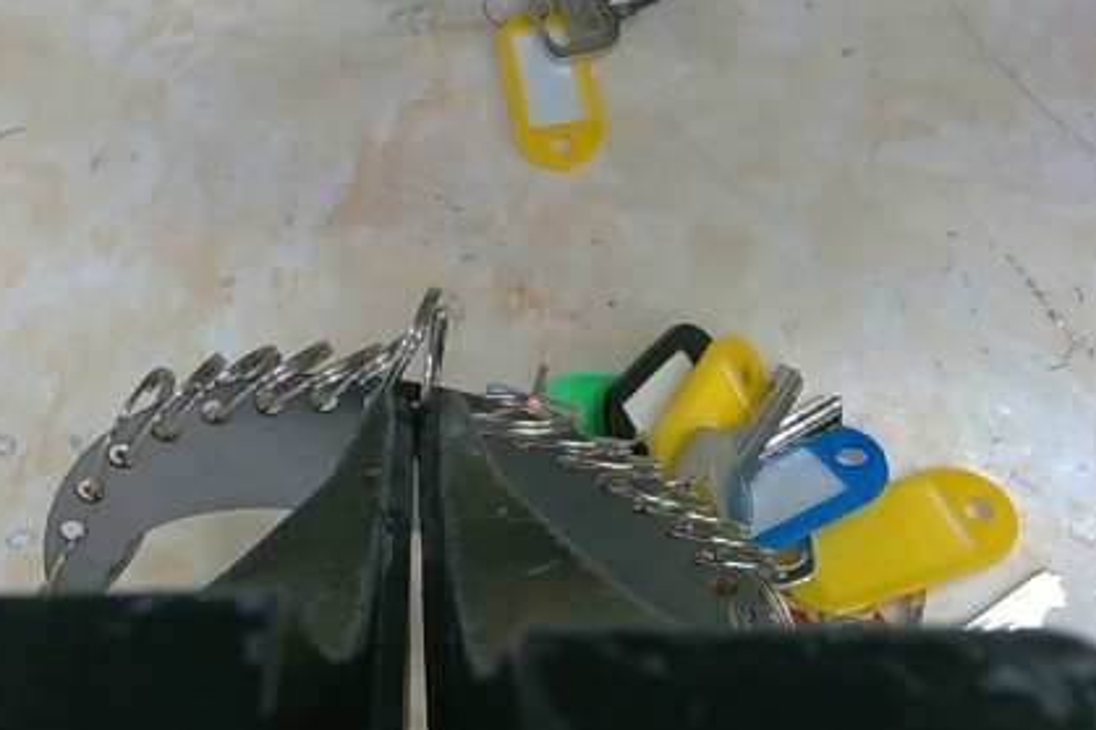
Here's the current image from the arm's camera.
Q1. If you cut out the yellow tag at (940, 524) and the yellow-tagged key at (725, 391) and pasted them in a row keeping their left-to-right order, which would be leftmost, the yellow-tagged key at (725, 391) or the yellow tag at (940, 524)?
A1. The yellow-tagged key.

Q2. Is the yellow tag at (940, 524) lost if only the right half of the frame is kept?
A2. No.

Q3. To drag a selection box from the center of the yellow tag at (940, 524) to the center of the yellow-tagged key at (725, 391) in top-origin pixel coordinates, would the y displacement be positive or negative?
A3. Negative.

